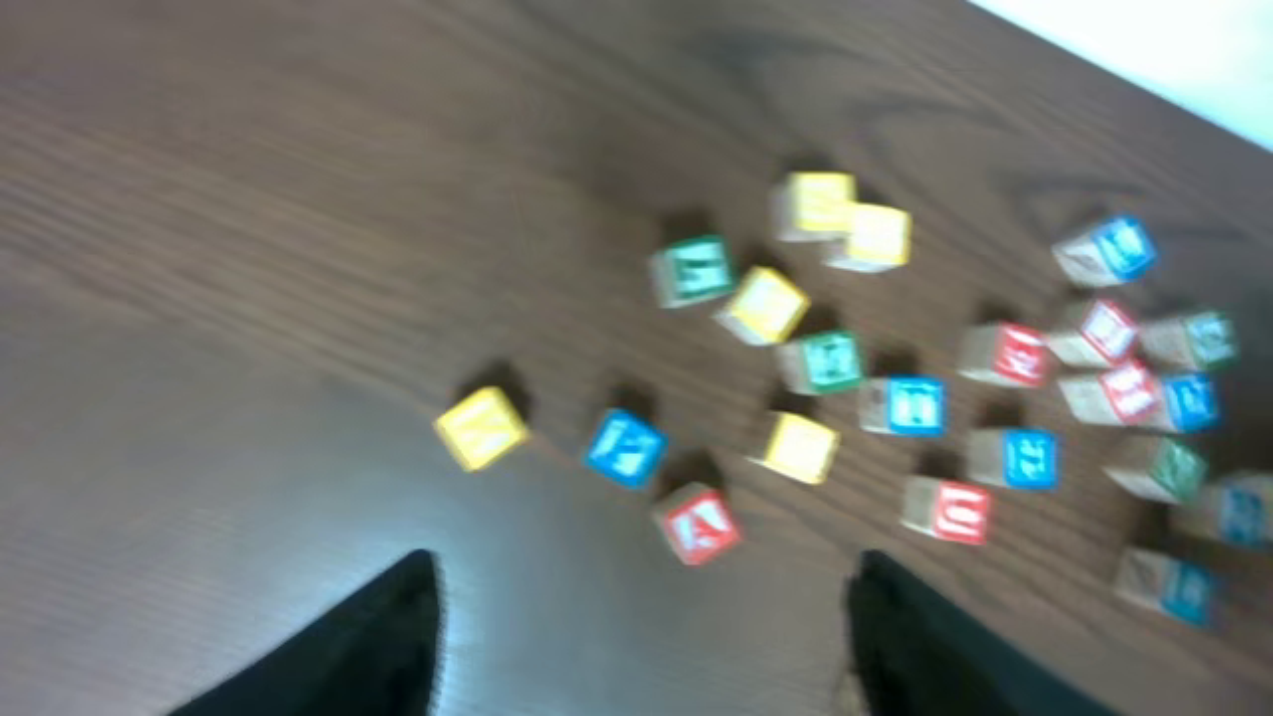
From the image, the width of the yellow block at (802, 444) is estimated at 3.6 cm.
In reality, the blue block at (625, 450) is 3.4 cm wide.
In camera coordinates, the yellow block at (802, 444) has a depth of 34.0 cm.
